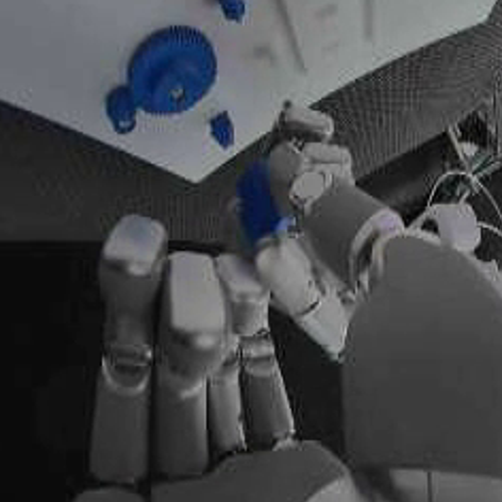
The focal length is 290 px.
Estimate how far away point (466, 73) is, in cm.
35.3
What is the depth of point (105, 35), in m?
0.118
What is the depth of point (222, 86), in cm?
21.0
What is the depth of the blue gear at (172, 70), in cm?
16.0
